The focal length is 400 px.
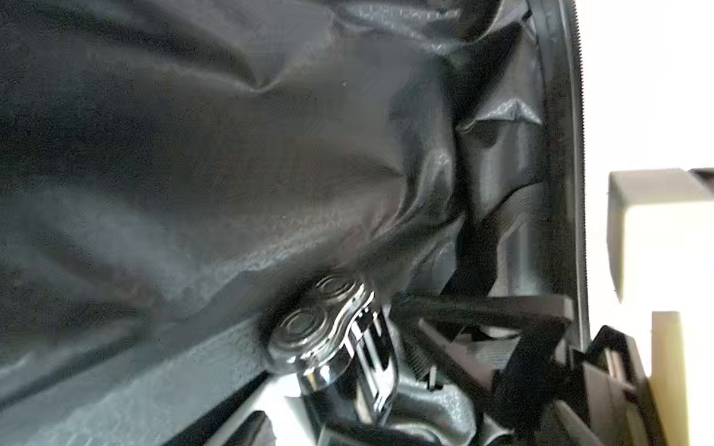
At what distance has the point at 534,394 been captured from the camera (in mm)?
175

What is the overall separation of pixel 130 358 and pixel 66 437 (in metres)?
0.02

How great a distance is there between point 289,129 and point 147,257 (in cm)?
6.8

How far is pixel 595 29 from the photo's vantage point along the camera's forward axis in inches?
19.10

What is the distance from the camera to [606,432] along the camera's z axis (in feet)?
0.39

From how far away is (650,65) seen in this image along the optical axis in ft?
1.50

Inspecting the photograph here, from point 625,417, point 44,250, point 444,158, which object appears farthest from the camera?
point 444,158

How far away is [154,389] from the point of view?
0.13 metres

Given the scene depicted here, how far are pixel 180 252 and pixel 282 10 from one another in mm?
81

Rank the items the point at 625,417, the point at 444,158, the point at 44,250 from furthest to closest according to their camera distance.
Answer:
the point at 444,158 > the point at 625,417 > the point at 44,250

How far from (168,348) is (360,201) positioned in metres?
0.09

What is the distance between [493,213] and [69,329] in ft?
0.60

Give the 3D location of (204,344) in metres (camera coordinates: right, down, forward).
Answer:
(-0.048, 0.036, 0.138)

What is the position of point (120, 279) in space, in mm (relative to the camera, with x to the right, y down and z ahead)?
(-59, 13, 111)

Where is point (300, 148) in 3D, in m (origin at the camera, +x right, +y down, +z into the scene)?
(-0.021, -0.028, 0.162)

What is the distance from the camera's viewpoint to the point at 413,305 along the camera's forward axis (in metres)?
0.18

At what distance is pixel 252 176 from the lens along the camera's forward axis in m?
0.14

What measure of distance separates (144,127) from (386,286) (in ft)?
0.40

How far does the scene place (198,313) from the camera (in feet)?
0.44

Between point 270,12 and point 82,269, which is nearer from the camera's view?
point 82,269

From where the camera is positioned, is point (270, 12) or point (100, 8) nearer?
point (100, 8)

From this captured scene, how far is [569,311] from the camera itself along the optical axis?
161 mm

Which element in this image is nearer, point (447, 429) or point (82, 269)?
point (82, 269)
